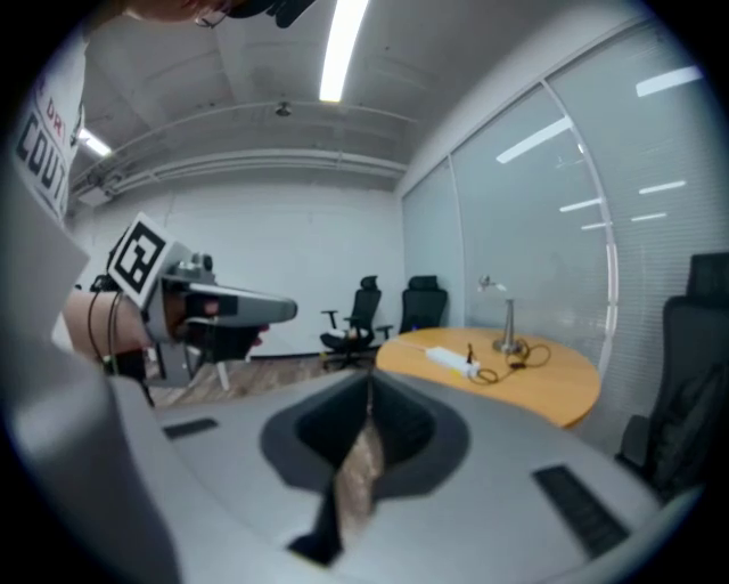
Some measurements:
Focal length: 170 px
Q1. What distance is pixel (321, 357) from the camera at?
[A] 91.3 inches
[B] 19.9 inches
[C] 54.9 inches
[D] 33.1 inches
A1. A

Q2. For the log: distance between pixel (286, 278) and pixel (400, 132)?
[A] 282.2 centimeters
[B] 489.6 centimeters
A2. A

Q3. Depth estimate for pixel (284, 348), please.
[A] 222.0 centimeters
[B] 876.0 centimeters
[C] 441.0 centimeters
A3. A

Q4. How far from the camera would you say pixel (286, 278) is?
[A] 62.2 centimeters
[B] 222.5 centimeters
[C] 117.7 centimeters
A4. B

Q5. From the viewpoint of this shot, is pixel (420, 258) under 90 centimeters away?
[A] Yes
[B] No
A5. B

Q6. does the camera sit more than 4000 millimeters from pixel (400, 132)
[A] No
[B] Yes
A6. A

